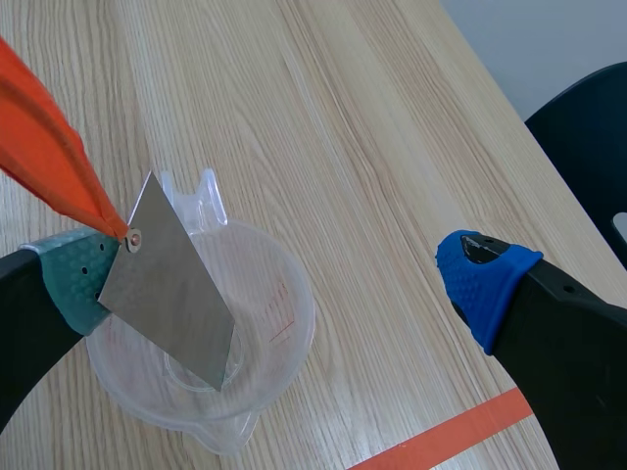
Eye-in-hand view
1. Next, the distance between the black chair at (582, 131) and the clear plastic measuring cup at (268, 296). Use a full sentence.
Going straight from the black chair at (582, 131) to the clear plastic measuring cup at (268, 296) covers 44.1 cm.
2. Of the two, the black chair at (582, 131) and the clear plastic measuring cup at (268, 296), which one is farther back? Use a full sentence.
For the black chair at (582, 131) versus the clear plastic measuring cup at (268, 296), the deeper object is the black chair.
